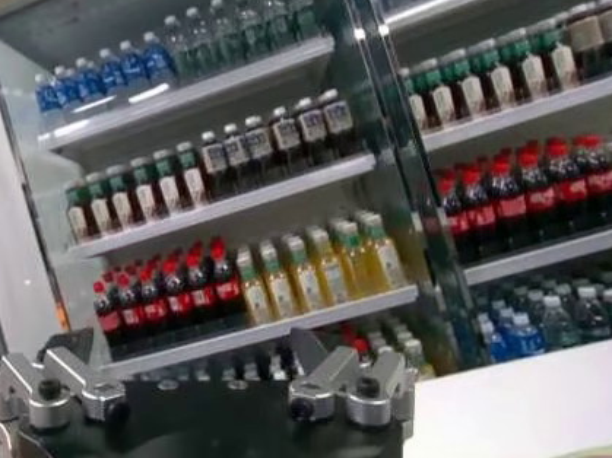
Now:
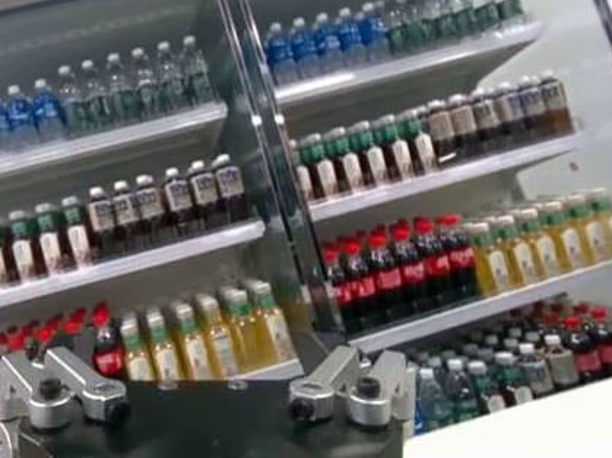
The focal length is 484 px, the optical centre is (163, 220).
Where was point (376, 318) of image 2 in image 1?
[496, 246]
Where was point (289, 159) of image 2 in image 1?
[401, 89]
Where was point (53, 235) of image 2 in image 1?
[171, 179]
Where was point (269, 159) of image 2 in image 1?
[379, 91]
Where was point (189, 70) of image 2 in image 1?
[293, 5]
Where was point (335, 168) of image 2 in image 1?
[452, 94]
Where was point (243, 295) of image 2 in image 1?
[353, 227]
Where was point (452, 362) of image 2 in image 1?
[583, 290]
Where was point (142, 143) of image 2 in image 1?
[248, 85]
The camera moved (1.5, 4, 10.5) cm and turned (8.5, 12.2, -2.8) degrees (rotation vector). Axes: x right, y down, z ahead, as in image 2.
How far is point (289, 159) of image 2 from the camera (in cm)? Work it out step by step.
Match in image 1: (401, 89)
Lens distortion: small
With the camera's turn undone = (401, 89) rotated by (-8.5, -12.2, 2.8) degrees = (283, 179)
Disparity in y = 179 - 159 = 20 px
Pixels from centre = 179 - 220 = -41 px
Depth = (focal length · move down - pixels from centre · move ahead) / disparity = (484 · 4 - (-41) · 10.5) / 20 = (1936 - (-430.5)) / 20 = 2366.5 / 20 = 118.3 cm
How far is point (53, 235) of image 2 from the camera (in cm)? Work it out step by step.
Match in image 1: (171, 179)
Lens distortion: small
With the camera's turn undone = (171, 179) rotated by (-8.5, -12.2, 2.8) degrees = (67, 249)
Disparity in x = 67 - 53 = 14 px
Pixels from centre = 67 - 163 = -96 px
Depth = (focal length · move right - pixels from centre · move ahead) / disparity = (484 · 1.5 - (-96) · 10.5) / 14 = (726 - (-1008)) / 14 = 1734 / 14 = 123.9 cm
